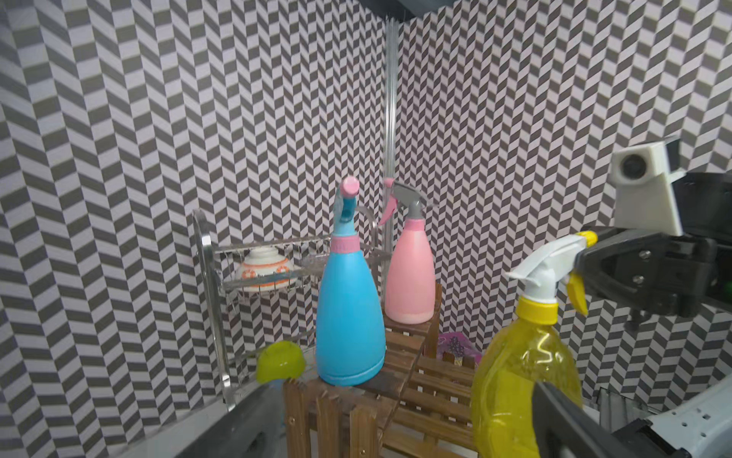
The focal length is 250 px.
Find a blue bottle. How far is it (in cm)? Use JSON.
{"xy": [349, 325], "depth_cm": 26.9}
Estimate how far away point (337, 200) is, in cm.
25.0
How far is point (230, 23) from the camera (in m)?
0.513
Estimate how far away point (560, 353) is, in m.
0.218
